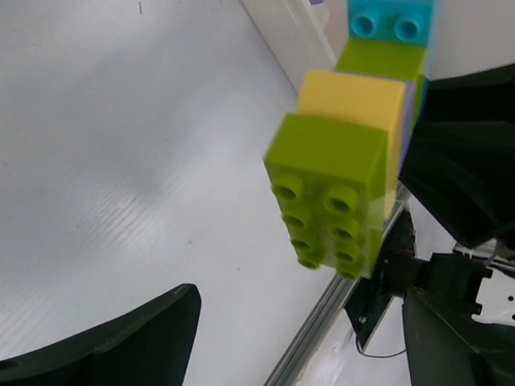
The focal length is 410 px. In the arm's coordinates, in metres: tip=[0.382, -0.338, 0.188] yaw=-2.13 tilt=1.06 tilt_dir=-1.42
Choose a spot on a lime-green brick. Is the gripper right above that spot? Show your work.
Lime-green brick: at (325, 163)
Going straight down, the gripper lands at: (78, 229)
Gap right in the picture ≈ -0.014 m (measured parallel to the ground, though from here the point appears right of the landing spot)
Gap up in the picture ≈ 0.049 m
Picture right, in the arm's axes = (cos(yaw), sin(yaw)) = (cos(-2.13), sin(-2.13)) = (-0.531, -0.848)
Picture up, in the arm's axes = (-sin(yaw), cos(yaw)) = (0.848, -0.531)
Move = gap right · picture right + gap up · picture up = -0.014 · (-0.531, -0.848) + 0.049 · (0.848, -0.531) = (0.049, -0.014) m
Goal = tip + move = (0.382, -0.338) + (0.049, -0.014) = (0.431, -0.352) m
Distance to move = √(0.049² + (-0.014)²) = 0.051 m
Lined up (within 0.02 m)? 0.051 ≥ 0.02, so no
